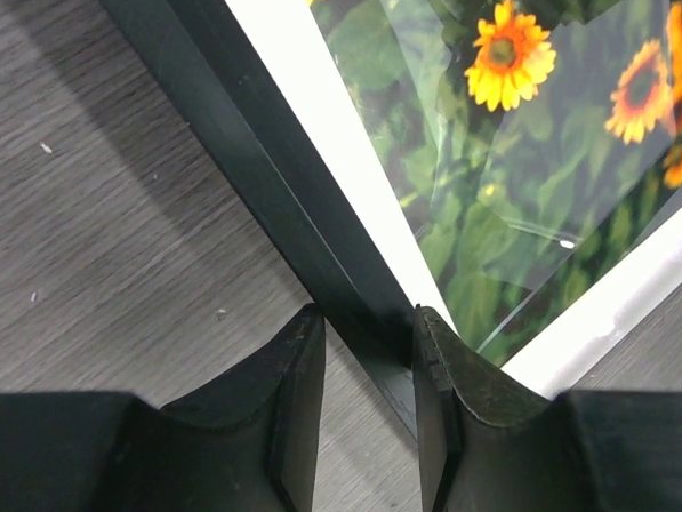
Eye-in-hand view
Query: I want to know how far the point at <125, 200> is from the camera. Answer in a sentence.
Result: Its depth is about 148 mm.
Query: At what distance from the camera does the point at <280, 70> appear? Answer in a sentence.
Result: The depth is 154 mm.
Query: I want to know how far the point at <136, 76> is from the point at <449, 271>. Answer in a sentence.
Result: They're about 135 mm apart.
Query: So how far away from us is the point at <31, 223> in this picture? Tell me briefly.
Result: Maybe 140 mm.
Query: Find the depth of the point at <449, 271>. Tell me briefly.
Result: Looks like 206 mm.
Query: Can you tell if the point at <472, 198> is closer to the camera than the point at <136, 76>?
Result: No
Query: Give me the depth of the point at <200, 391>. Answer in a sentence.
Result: Its depth is about 81 mm.
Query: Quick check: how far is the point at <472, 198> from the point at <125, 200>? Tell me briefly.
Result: Somewhere around 128 mm.
